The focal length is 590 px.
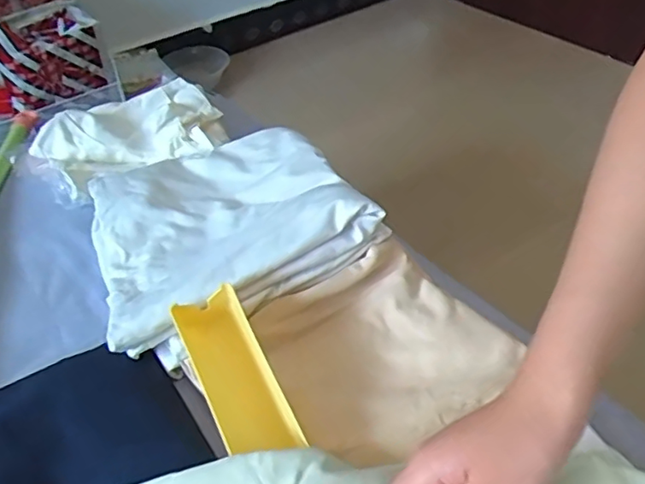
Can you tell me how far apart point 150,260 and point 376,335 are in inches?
8.75

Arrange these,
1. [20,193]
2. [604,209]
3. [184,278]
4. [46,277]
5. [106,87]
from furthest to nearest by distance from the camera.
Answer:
[106,87], [20,193], [46,277], [184,278], [604,209]

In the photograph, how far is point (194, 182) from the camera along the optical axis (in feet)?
2.084

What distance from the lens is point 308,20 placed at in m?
2.004

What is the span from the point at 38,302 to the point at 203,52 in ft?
4.140

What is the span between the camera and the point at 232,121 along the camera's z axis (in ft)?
5.512

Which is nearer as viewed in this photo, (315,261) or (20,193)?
(315,261)

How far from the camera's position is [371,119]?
1.926 m

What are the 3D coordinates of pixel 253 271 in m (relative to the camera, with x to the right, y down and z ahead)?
(-0.062, 0.026, 0.523)

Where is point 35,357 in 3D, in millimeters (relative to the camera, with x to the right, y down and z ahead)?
(-266, 107, 534)

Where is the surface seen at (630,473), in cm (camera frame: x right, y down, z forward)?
(21.5, 16.2, 42.9)

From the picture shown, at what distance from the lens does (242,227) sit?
0.582 metres

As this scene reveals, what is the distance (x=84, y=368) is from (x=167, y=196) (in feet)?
0.631

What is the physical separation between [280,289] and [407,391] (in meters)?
0.144

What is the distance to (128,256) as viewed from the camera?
564 millimetres

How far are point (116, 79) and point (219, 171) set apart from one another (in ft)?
3.027

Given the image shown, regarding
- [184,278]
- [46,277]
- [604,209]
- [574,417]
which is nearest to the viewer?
[574,417]

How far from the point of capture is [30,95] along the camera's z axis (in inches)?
49.00

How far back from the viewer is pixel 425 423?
1.464ft

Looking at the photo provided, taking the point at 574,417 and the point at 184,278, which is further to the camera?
the point at 184,278

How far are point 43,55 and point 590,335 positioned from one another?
1228 millimetres

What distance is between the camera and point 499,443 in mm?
298

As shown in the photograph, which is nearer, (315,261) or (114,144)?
(315,261)
